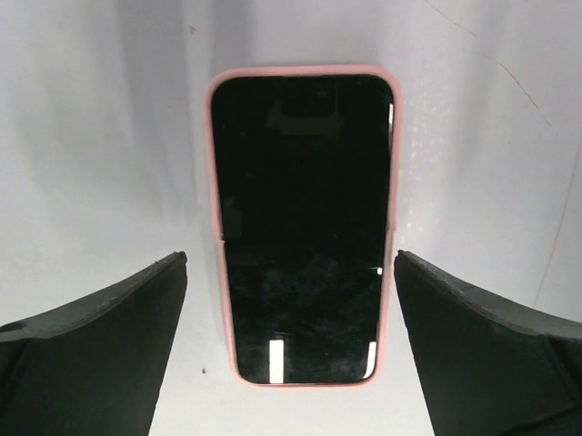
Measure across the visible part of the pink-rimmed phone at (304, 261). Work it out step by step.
True size ~ 15.1 cm
Edges: (304, 66), (304, 387)
Apparent size = 387 - 66 = 321 px
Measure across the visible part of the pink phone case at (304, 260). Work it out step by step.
True size ~ 15.2 cm
Edges: (304, 66), (304, 388)
Apparent size = 388 - 66 = 322 px
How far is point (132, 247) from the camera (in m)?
0.165
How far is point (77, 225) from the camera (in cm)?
16.2
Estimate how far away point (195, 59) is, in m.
0.137
